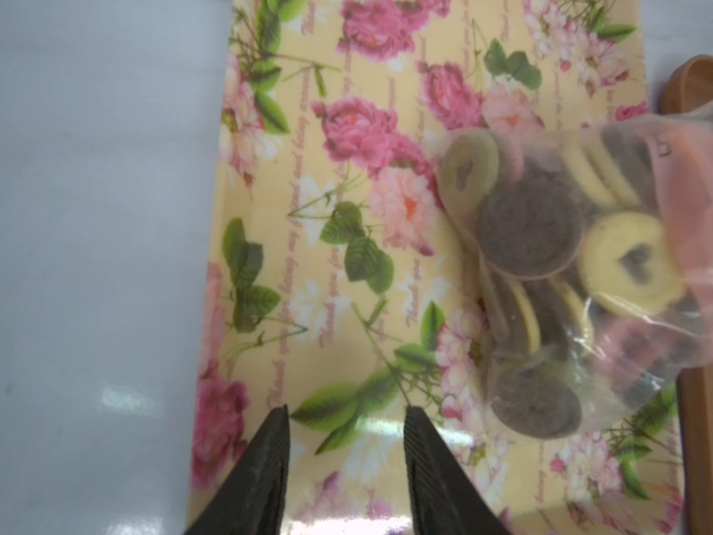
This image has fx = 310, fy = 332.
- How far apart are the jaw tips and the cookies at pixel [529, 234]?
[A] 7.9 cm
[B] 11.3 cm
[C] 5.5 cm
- [A]
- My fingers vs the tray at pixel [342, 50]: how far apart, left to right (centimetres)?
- Left 0.3 cm.
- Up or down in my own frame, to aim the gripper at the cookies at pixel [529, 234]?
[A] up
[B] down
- [A]
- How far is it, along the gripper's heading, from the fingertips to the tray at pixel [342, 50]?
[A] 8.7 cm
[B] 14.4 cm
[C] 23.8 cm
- [A]
